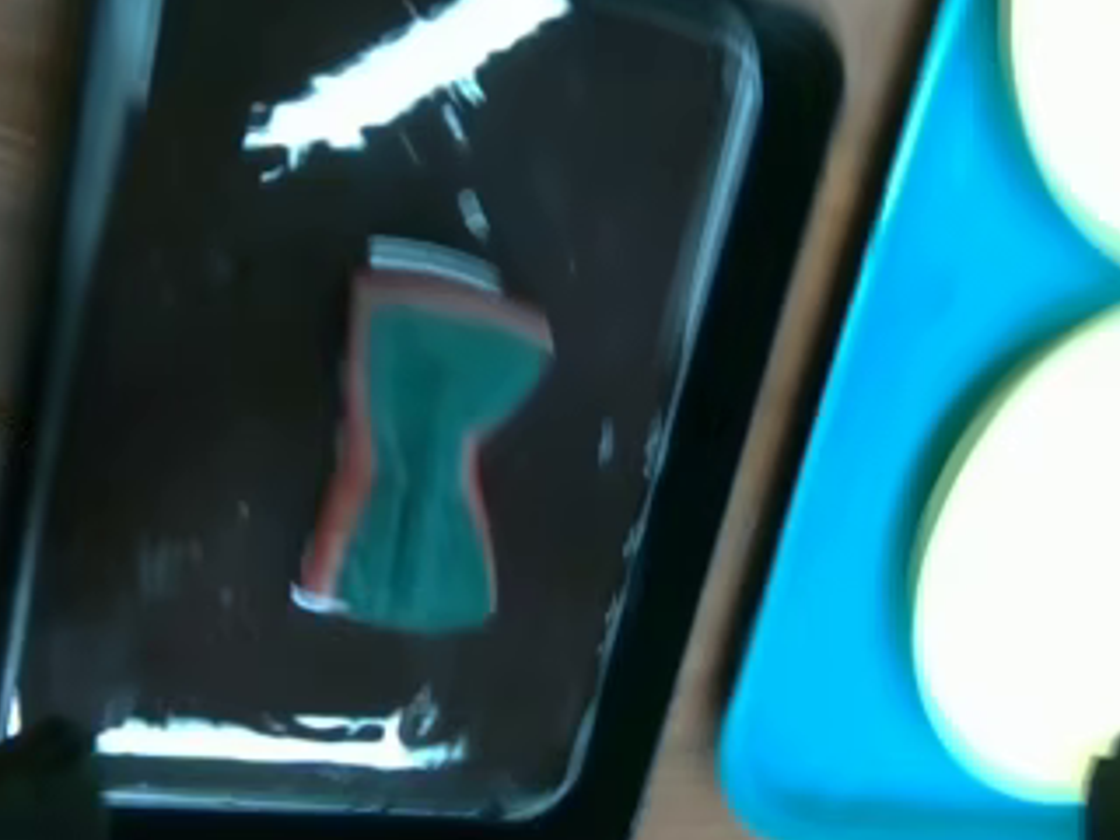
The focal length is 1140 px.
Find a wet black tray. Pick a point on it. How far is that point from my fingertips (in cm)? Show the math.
Where the fingertips would meet: pixel (587, 779), depth ≈ 9.5 cm
Wet black tray: pixel (397, 75), depth ≈ 29.9 cm
Ahead = object depth - fingertip depth = 29.9 - 9.5 = 20.4 cm
Right of the fingertips ≈ -5.2 cm
Down from the fingertips ≈ -11.3 cm
Straight-line distance = sqrt(ahead^2 + right^2 + down^2) = sqrt(20.4^2 + (-5.2)^2 + (-11.3)^2) = 23.9 cm
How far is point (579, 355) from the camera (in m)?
0.335
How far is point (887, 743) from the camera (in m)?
0.414
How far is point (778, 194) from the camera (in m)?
0.325
